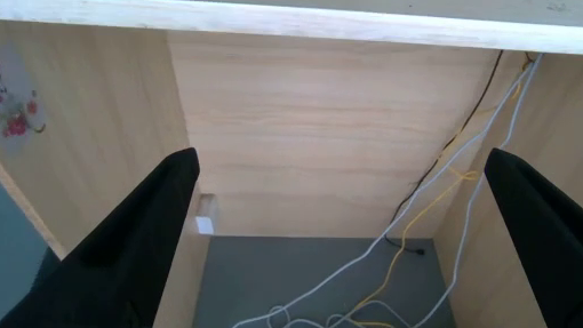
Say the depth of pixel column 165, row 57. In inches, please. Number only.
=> 29.9
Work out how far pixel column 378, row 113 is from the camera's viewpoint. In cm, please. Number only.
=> 88.6
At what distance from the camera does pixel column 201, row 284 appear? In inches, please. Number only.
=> 43.7
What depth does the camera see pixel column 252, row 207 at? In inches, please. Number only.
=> 44.0
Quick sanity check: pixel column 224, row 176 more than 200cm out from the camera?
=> No
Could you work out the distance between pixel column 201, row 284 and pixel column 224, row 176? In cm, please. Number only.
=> 33.2
